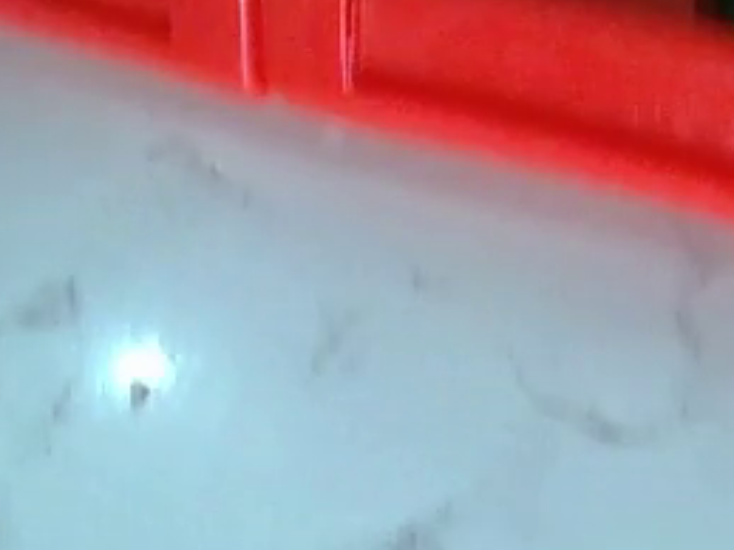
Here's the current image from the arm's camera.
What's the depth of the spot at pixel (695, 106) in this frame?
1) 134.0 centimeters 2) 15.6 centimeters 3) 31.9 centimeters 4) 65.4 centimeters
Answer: 2
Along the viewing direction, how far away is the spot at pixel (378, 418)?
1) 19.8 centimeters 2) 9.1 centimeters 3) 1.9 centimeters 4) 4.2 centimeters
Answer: 1
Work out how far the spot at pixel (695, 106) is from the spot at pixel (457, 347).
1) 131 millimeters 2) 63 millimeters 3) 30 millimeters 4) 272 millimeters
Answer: 2
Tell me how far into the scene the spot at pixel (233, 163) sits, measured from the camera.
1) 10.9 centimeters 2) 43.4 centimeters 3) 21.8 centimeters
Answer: 3
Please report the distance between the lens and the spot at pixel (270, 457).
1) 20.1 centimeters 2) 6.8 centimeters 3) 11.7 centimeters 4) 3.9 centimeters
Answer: 1
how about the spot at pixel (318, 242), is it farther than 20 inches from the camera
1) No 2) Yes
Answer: 1
